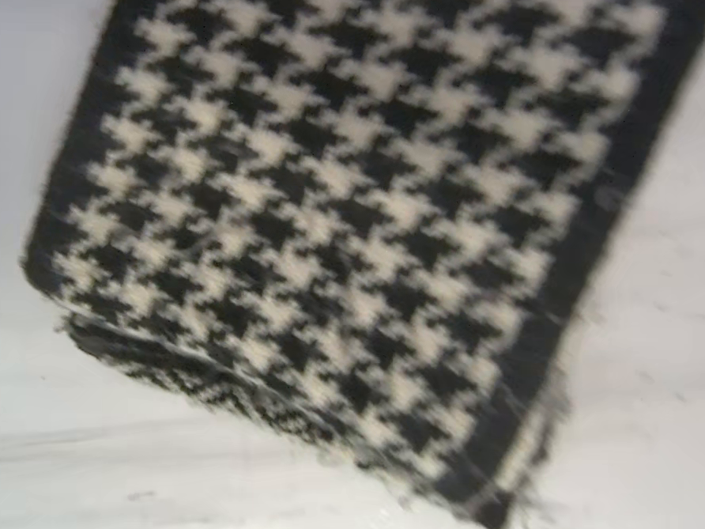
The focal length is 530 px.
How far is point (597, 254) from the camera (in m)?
0.17
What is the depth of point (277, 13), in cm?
19.6
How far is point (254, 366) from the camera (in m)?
0.21
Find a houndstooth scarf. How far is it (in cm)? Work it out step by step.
Position in the image: (375, 103)
Edges: (95, 53), (601, 249)
Apparent size = √((601 - 95)² + (249 - 53)²) = 543 px
Physical size ≈ 19.7 cm
Distance from the camera = focal length × physical size / apparent size = 530 × 19.7 / 543 = 19.2 cm
